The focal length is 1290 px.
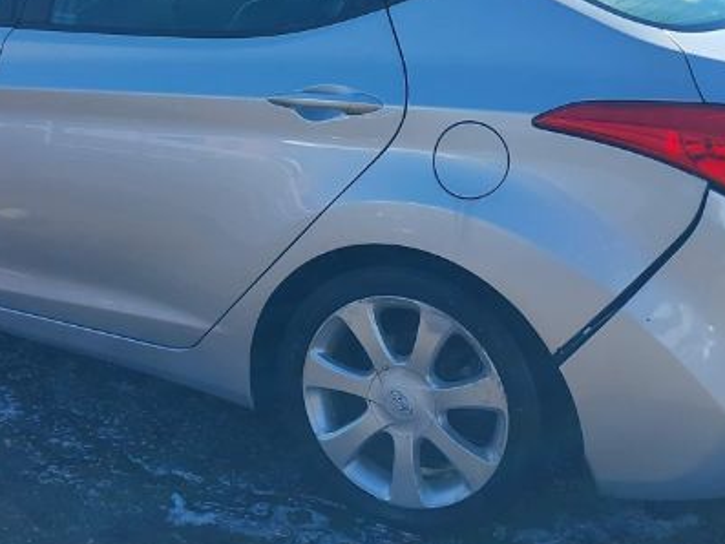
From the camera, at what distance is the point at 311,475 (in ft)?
11.2

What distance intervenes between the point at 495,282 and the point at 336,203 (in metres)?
0.42

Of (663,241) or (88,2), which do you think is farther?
(88,2)

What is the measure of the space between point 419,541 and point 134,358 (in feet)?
3.03

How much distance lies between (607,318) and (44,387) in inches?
75.0

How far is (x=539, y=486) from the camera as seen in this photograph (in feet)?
11.7

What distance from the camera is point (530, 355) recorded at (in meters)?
3.02

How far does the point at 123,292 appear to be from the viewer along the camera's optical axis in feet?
11.4

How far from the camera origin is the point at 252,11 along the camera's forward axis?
3263 millimetres

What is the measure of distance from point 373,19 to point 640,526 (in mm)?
1471

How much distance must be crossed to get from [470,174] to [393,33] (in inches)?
15.9

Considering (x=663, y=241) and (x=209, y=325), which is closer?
(x=663, y=241)

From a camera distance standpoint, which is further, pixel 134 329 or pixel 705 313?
pixel 134 329

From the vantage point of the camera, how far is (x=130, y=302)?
348cm

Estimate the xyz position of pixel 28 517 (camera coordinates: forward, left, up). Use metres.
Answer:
(3.29, 0.86, -0.63)

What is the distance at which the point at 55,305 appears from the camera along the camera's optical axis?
358 cm

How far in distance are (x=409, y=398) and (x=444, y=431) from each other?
0.11 metres

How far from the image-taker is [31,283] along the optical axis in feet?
11.8

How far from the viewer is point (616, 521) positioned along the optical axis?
3.45 m

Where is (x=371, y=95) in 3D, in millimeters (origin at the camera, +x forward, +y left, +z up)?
(3036, -21, 416)

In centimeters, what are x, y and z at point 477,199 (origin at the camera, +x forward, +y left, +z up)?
(293, -26, 16)
